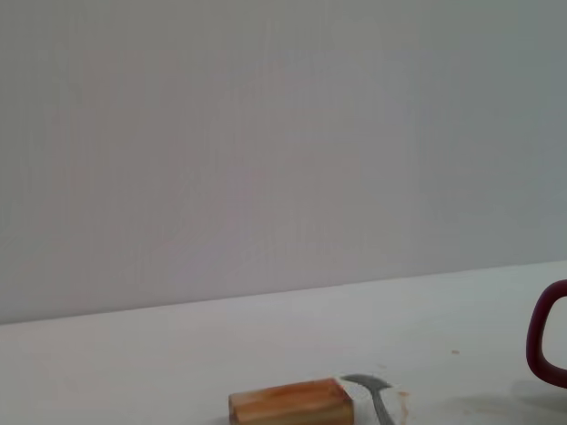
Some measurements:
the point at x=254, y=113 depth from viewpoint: 50.8 centimeters
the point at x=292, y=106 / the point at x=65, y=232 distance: 23.3 centimeters
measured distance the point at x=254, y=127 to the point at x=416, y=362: 24.7 centimeters
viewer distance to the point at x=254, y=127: 51.1 centimeters
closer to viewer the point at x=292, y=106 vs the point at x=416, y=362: The point at x=416, y=362
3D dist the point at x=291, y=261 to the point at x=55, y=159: 23.6 centimeters
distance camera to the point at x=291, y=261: 55.0 centimeters
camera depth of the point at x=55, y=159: 47.8 centimeters
